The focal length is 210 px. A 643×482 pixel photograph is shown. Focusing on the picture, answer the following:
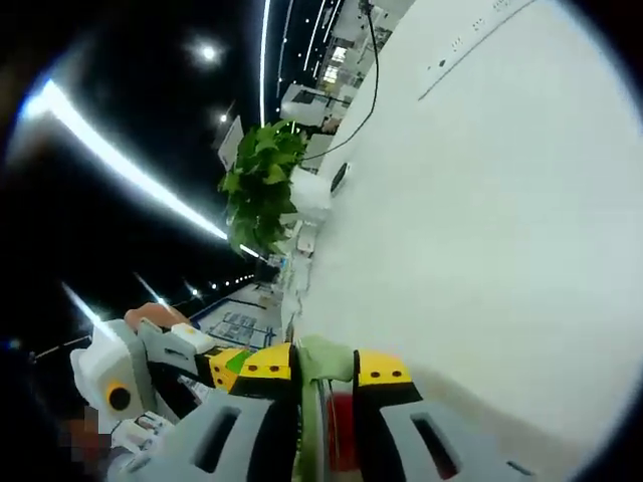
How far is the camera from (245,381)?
0.224 feet

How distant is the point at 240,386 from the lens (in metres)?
0.064

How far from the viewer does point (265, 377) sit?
74 mm

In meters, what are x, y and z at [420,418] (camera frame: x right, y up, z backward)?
(0.030, -0.058, -0.051)

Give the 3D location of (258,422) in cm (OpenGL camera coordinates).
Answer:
(-2.3, -5.4, -4.6)

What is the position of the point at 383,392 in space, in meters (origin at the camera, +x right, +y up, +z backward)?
(0.019, -0.056, -0.068)

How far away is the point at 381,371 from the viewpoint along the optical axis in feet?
0.272

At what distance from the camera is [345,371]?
3.89 inches

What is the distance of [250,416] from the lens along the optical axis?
4.9 cm

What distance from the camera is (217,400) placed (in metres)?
0.052

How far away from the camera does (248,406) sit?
5.3 centimetres

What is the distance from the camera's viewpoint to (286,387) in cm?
6.8
